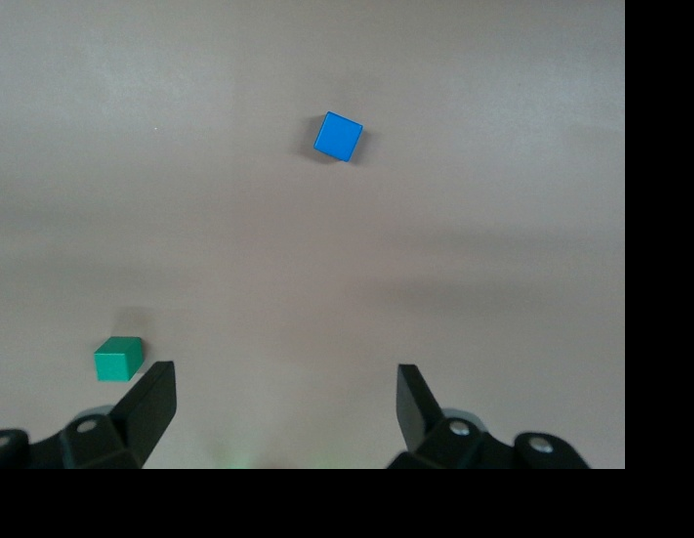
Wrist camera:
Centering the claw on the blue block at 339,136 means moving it 5 centimetres to the right and 15 centimetres up.
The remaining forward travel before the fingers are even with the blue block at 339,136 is 34 centimetres.
